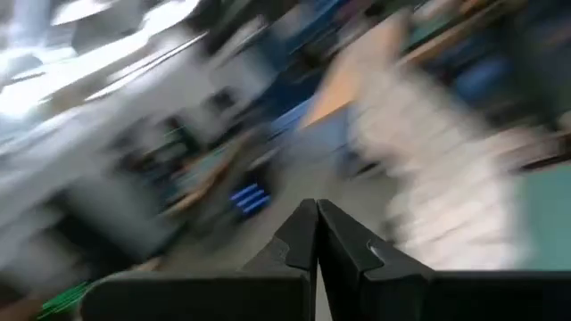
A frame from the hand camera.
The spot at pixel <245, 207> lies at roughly 3.96 metres from the camera.
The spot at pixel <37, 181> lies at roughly 3.21 metres from the camera.
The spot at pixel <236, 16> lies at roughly 3.81 metres from the camera.
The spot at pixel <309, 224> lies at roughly 0.08 metres from the camera.
